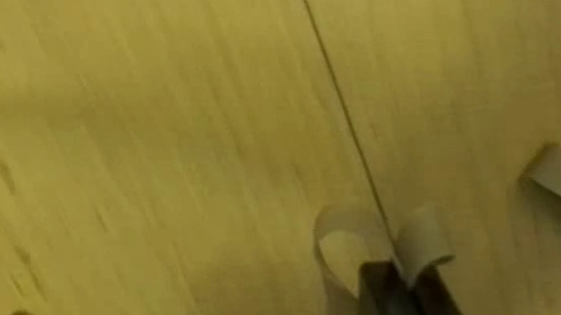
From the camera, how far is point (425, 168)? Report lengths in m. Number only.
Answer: 0.224
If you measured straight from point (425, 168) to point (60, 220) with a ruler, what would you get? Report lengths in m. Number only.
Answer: 0.108
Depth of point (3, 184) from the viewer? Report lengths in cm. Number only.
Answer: 21.3
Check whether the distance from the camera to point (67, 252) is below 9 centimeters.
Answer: Nope.
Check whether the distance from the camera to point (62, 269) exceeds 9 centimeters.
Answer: Yep.
